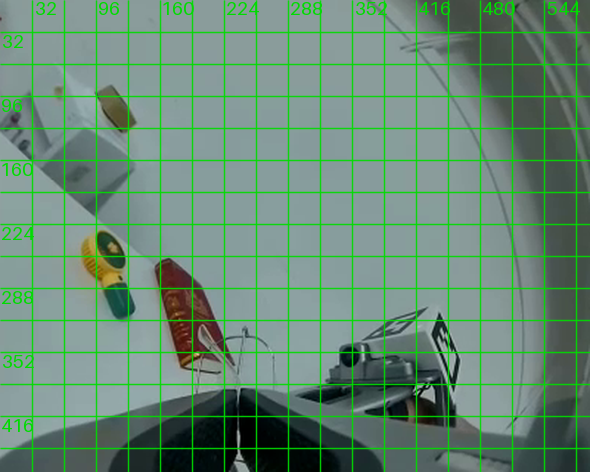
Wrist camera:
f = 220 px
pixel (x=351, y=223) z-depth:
78.7 cm
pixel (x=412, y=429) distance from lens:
5.1 cm
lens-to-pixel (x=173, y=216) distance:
64.8 cm
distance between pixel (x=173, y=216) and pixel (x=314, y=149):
52.1 cm
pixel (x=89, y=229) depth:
29.9 cm
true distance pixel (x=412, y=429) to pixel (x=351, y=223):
75.9 cm
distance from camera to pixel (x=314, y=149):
77.5 cm
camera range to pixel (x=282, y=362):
69.3 cm
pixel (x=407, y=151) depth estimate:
87.1 cm
